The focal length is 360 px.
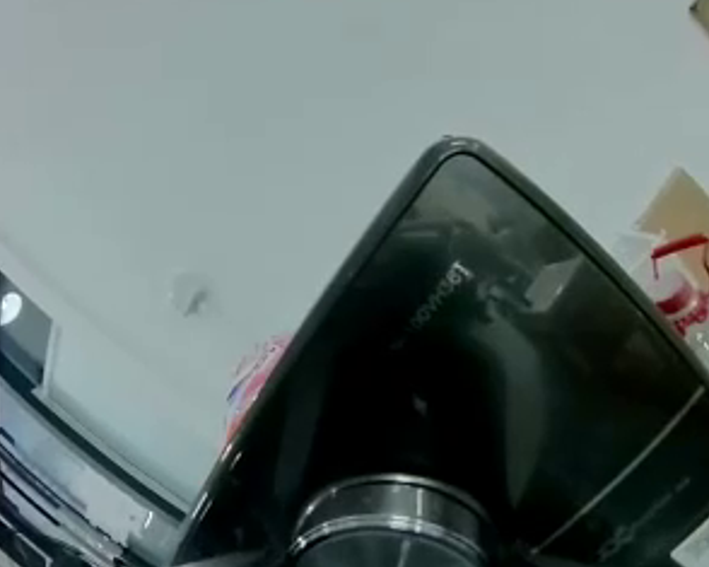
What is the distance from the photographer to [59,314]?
3.418 feet

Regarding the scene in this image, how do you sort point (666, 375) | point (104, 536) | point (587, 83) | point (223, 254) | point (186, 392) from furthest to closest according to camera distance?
point (104, 536) → point (186, 392) → point (223, 254) → point (587, 83) → point (666, 375)

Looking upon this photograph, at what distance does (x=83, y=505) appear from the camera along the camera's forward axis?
176.2 cm

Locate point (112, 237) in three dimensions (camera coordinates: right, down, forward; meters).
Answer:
(-0.681, -0.156, 0.966)

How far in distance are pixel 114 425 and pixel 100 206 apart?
3.853 ft

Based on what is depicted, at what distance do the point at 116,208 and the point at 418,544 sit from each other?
1.134 meters

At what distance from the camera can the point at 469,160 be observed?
7.9 centimetres

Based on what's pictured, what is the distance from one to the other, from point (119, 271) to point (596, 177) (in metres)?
1.237

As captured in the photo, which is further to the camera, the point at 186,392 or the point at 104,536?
the point at 104,536

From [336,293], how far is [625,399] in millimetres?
77

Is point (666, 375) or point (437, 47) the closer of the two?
point (666, 375)

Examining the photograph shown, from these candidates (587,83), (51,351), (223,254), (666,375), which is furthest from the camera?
(51,351)

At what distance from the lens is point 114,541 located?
1782 mm

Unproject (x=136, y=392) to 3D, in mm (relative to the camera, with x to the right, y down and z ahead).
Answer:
(-978, 433, 1448)

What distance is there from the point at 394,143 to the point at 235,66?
414mm

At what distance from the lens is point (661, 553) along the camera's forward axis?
0.069m

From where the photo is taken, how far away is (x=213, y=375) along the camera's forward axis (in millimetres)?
994

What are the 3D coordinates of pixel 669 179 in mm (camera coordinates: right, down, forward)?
(690, -277, 665)

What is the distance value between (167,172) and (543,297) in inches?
39.72

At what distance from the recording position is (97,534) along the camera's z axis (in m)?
1.789

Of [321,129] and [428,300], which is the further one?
[321,129]

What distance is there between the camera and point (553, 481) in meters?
0.077

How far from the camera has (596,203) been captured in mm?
721
